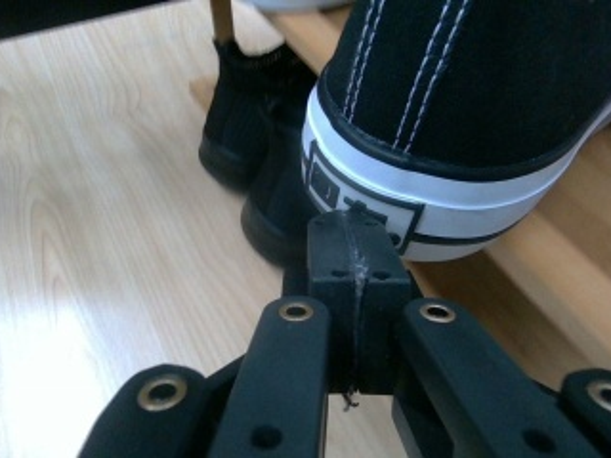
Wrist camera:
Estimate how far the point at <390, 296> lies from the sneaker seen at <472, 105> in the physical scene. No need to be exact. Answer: 3in.
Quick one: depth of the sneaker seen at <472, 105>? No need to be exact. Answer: 5in.
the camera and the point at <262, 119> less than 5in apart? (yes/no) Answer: No.
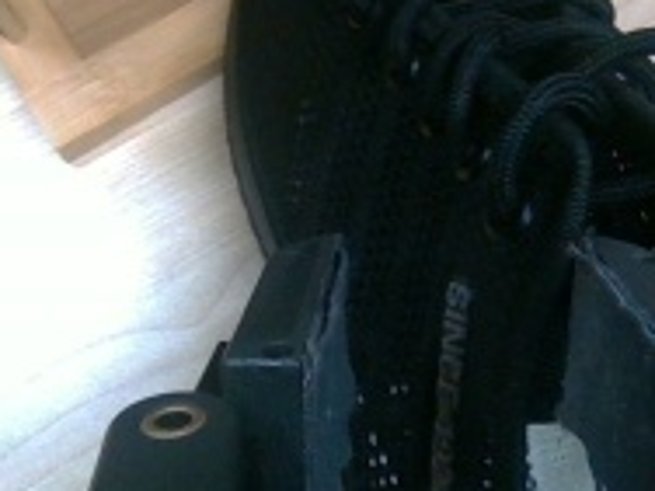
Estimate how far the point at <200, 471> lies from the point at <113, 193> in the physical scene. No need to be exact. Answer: 7in.
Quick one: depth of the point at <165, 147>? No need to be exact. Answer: 9in.
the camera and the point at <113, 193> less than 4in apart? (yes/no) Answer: No.
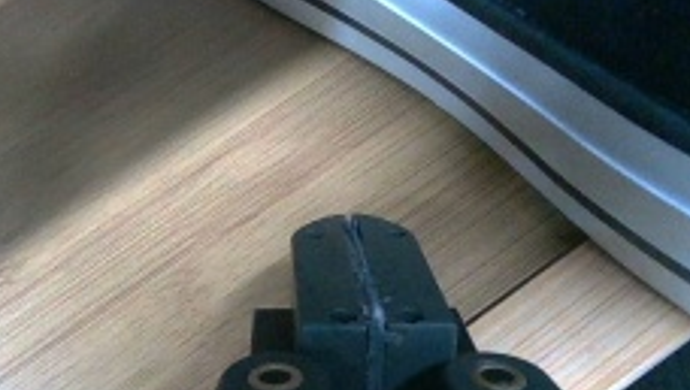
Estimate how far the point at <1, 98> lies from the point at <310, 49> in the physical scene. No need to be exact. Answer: 3in.
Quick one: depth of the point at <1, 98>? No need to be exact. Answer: 6in.
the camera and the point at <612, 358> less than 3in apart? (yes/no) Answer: No.
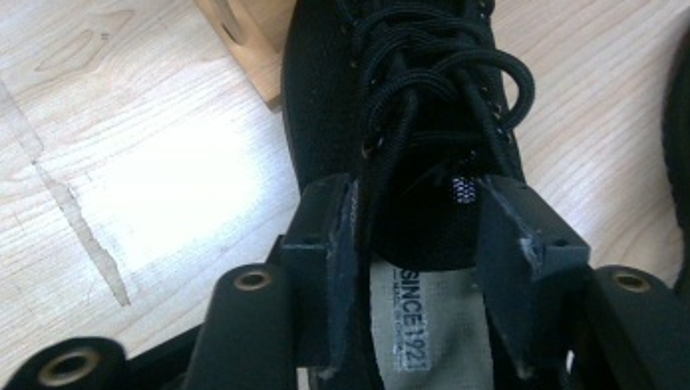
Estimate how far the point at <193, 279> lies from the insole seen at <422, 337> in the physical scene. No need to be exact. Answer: 5in.
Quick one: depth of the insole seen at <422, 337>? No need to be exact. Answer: 7in.
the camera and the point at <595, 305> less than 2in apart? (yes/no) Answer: No.
